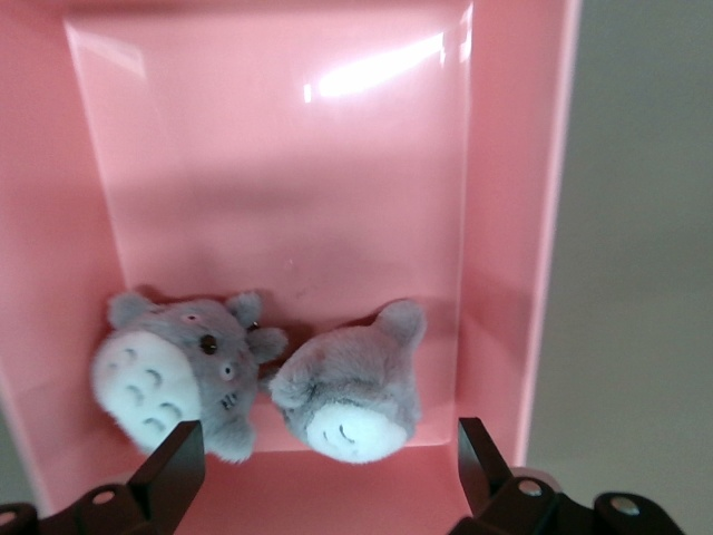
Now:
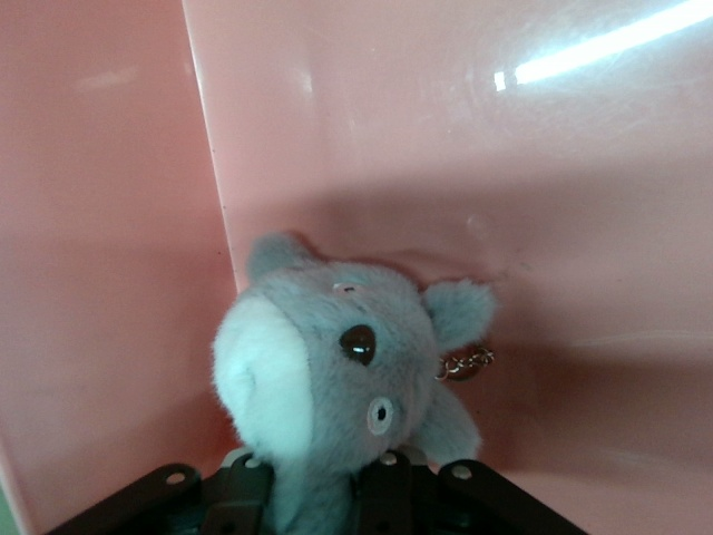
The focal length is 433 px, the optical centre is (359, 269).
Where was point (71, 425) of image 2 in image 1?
[47, 411]
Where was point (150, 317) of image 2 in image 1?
[83, 337]
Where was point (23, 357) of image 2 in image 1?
[22, 372]
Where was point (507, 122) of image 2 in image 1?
[299, 218]
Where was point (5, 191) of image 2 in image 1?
[7, 275]
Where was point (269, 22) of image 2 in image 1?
[156, 149]
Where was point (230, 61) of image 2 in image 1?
[125, 167]
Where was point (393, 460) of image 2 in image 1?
on the gripper
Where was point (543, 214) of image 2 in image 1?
[319, 263]
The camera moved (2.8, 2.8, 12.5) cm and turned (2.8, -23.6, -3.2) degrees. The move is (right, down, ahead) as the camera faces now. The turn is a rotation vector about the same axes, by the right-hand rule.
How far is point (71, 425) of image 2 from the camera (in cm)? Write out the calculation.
Match in image 1: (47, 411)
Lens distortion: small
Corrected for the turn = (47, 411) rotated by (-2.8, 23.6, 3.2) degrees = (257, 398)
Parallax in x = 257 - 71 = 186 px
Pixels from centre = 257 - 359 = -102 px
Depth = (focal length * move right - pixels from centre * move ahead) / parallax = (433 * 2.8 - (-102) * 12.5) / 186 = (1212.4 - (-1275)) / 186 = 2487.4 / 186 = 13.4 cm
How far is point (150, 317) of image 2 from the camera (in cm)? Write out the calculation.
Match in image 1: (83, 337)
Lens distortion: small
Corrected for the turn = (83, 337) rotated by (-2.8, 23.6, 3.2) degrees = (287, 339)
Parallax in x = 287 - 150 = 137 px
Pixels from centre = 287 - 359 = -72 px
Depth = (focal length * move right - pixels from centre * move ahead) / parallax = (433 * 2.8 - (-72) * 12.5) / 137 = (1212.4 - (-900)) / 137 = 2112.4 / 137 = 15.4 cm
